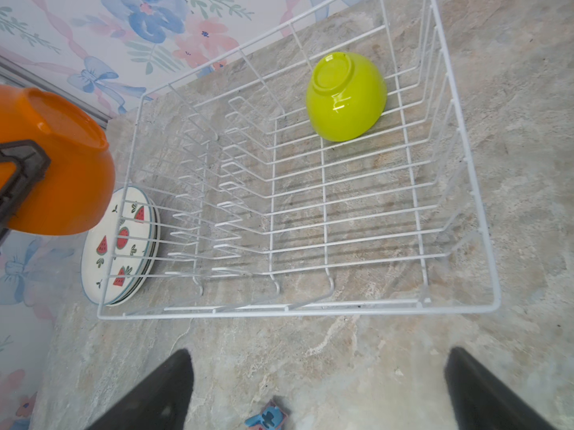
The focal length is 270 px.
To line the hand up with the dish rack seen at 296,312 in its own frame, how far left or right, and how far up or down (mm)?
Left 17 mm / down 86 mm
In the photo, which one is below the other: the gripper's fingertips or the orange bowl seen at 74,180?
The gripper's fingertips
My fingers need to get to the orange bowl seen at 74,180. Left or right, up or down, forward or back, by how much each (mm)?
Left 173 mm / up 21 mm / forward 121 mm
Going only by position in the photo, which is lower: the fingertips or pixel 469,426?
Pixel 469,426
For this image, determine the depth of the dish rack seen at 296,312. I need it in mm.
227 mm
